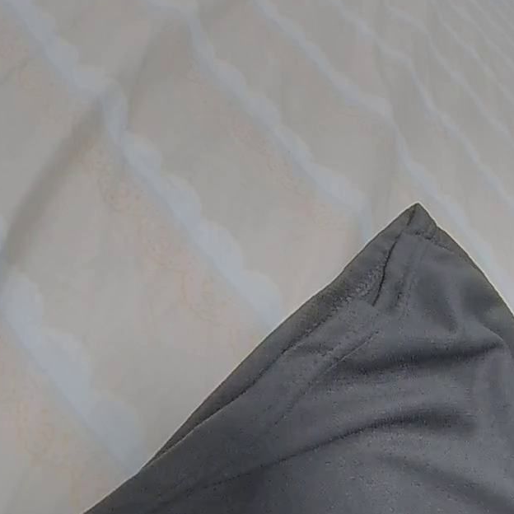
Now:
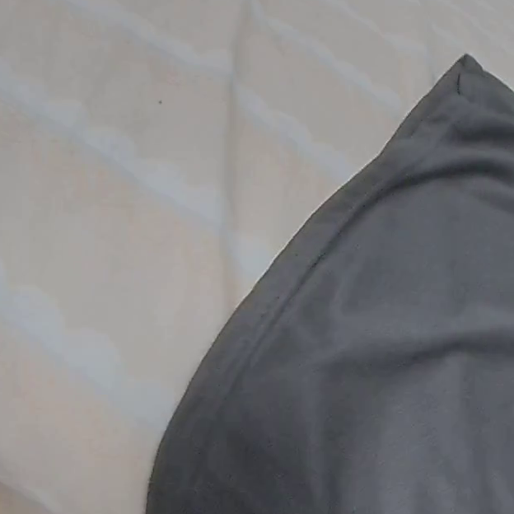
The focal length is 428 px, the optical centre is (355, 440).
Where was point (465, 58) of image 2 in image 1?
[414, 211]
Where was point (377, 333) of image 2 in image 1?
out of view
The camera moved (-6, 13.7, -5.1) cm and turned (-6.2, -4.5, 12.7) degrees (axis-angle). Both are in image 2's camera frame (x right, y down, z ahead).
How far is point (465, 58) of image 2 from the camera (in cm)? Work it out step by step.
Match in image 1: (414, 211)
Lens distortion: too large to triangulate
Depth ≈ 25.3 cm
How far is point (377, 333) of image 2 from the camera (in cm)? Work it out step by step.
Match in image 1: out of view, so can't triangulate
Depth ≈ 18.0 cm
